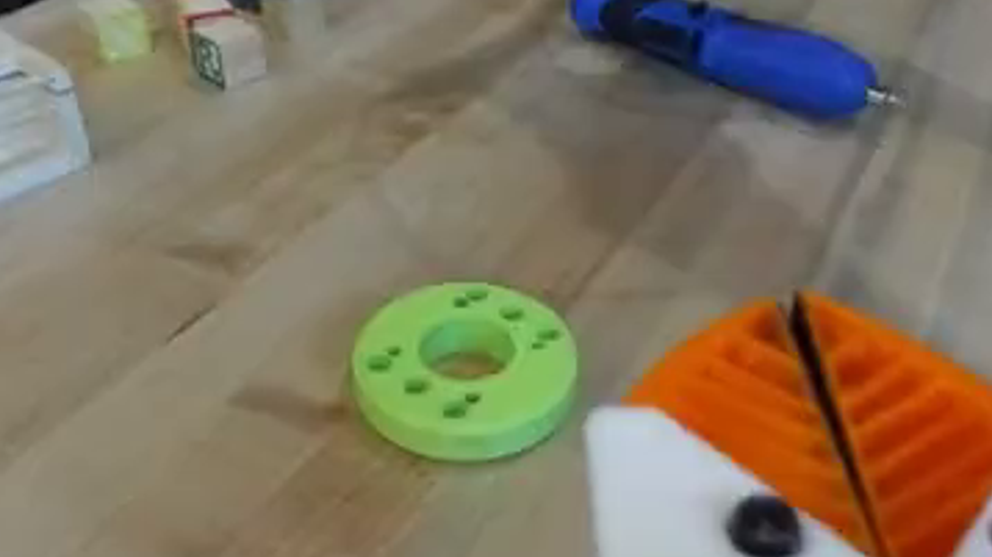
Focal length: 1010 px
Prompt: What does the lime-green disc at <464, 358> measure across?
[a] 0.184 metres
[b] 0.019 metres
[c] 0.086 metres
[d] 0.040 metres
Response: c

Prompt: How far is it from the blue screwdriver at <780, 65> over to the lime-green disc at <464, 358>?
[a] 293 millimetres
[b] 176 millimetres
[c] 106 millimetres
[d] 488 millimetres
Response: a

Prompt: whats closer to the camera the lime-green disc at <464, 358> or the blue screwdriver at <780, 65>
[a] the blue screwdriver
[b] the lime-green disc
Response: b

